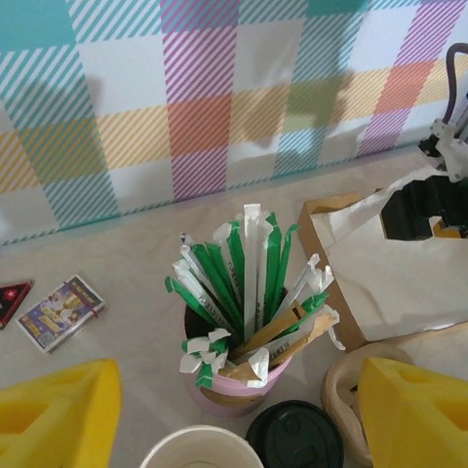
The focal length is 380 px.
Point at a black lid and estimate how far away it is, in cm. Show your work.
Pixel: (292, 434)
Opposite edges: (247, 434), (338, 434)
Apparent span = 338 − 247 = 91 px
True span ≈ 8.8 cm
Depth = focal length × true span ÷ apparent span = 380 × 8.8 ÷ 91 = 36.7 cm
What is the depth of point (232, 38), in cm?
44.0
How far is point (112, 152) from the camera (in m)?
0.498
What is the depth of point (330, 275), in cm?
30.3
